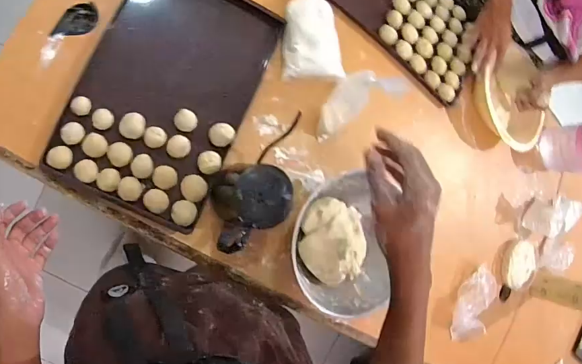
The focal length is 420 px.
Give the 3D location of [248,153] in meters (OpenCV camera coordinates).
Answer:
(-0.063, -0.042, 0.619)

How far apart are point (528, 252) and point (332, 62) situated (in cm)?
65.2

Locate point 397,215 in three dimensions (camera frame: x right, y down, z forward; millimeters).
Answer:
(110, 33, 417)

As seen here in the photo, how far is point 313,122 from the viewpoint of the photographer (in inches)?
26.52

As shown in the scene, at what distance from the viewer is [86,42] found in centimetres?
51.9

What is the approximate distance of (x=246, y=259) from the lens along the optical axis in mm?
622

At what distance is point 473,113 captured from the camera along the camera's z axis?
82.1cm

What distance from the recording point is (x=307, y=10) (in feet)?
2.061

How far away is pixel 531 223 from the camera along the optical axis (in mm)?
871

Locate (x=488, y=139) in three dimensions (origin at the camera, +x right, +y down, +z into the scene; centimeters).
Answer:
(44.3, -10.0, 84.5)

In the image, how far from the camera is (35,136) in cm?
49.4

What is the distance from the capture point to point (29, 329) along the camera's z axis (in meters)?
0.335

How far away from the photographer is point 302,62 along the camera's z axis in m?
0.640
